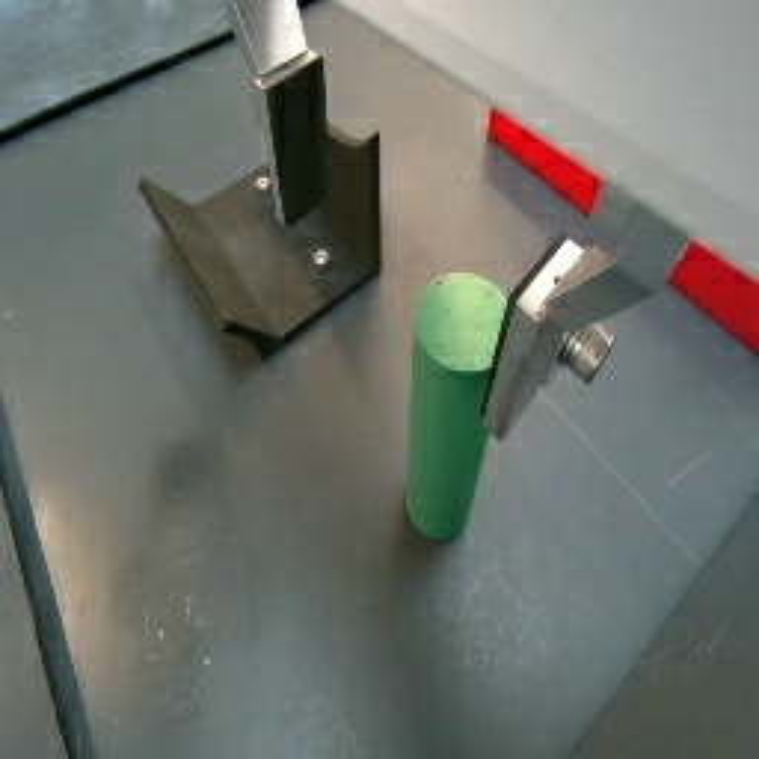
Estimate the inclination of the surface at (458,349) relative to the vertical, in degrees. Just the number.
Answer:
90
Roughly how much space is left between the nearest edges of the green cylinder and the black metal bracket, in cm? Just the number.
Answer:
10
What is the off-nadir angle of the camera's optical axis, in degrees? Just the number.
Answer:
36
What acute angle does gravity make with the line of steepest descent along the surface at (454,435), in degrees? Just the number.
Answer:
0
